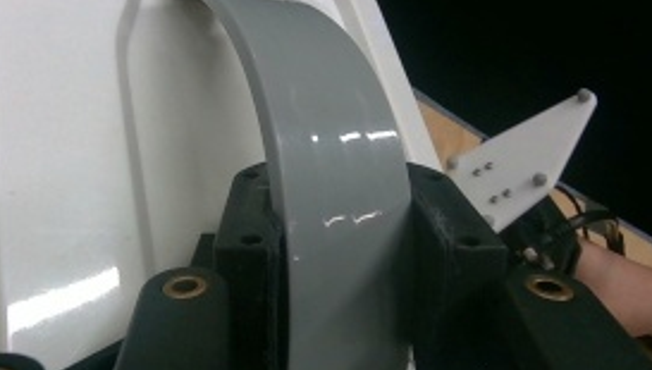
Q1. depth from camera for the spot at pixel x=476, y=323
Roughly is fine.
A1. Approx. 81 millimeters

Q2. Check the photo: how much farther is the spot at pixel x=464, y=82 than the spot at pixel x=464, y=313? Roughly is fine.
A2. Approx. 638 millimeters

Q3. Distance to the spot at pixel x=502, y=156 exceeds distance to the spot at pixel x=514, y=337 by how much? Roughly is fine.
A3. Approx. 222 millimeters

